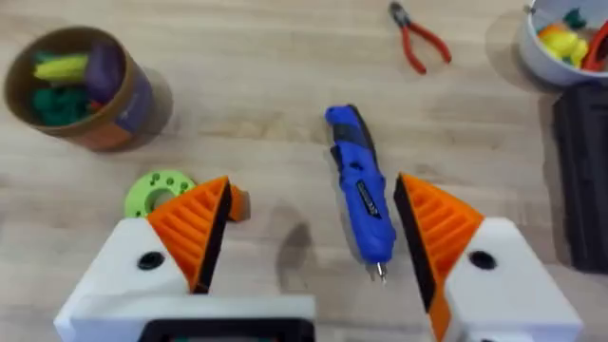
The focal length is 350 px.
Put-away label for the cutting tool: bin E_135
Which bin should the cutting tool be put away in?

Bin E_135

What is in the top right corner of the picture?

A white bowl with colourful items in it

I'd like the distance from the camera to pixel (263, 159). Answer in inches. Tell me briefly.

18.1 inches, roughly.

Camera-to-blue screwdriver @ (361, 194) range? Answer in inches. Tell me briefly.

About 15.8 inches.

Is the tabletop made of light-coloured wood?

Yes, it is

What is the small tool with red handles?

A pair of pliers

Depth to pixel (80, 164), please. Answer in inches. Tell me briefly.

That's 18.1 inches.

